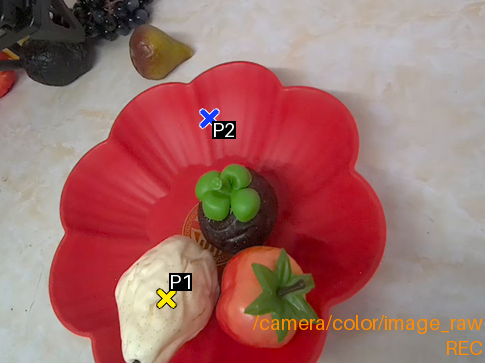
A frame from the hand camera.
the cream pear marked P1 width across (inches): 3.2
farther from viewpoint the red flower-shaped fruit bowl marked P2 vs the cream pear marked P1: red flower-shaped fruit bowl
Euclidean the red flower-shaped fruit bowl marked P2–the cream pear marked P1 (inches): 6.6
